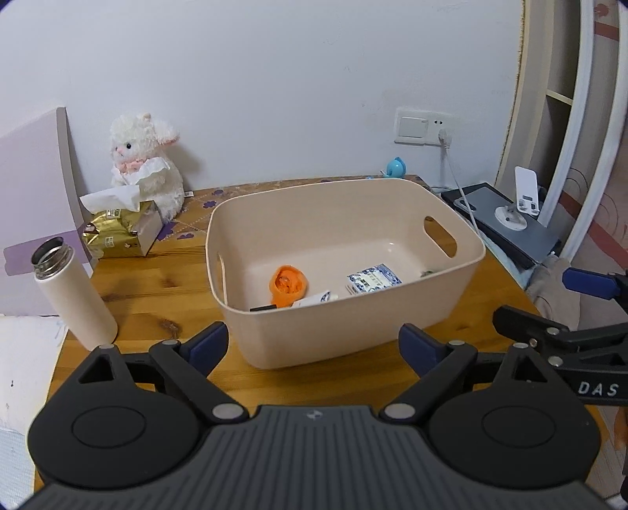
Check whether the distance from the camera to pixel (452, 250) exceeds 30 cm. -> yes
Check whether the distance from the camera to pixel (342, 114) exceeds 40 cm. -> yes
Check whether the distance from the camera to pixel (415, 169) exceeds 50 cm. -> yes
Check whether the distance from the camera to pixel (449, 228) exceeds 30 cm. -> yes
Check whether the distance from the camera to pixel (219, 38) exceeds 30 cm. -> yes
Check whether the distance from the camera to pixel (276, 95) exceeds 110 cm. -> no
